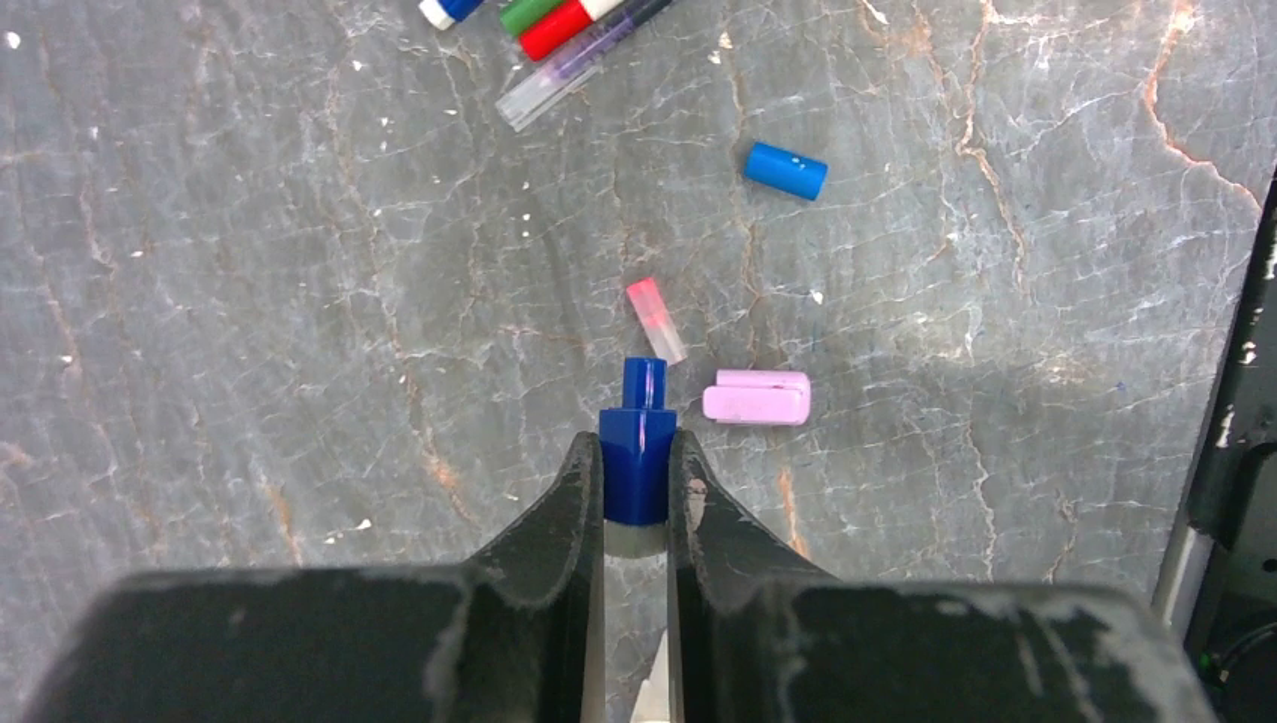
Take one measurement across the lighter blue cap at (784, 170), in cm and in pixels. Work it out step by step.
Actual size ~ 3.3 cm
Edges: (744, 157), (824, 184)
Size in the image = sqrt((824 - 744)**2 + (184 - 157)**2) = 84 px
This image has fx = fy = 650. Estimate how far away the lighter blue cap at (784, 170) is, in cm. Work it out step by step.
Distance from the camera = focal length * actual size / size in the image = 650 * 3.3 / 84 = 25.5 cm
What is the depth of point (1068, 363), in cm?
26.7
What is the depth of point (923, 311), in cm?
27.2
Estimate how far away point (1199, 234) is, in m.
0.25
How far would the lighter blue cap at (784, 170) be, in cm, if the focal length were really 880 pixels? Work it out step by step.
Distance from the camera = focal length * actual size / size in the image = 880 * 3.3 / 84 = 34.6 cm
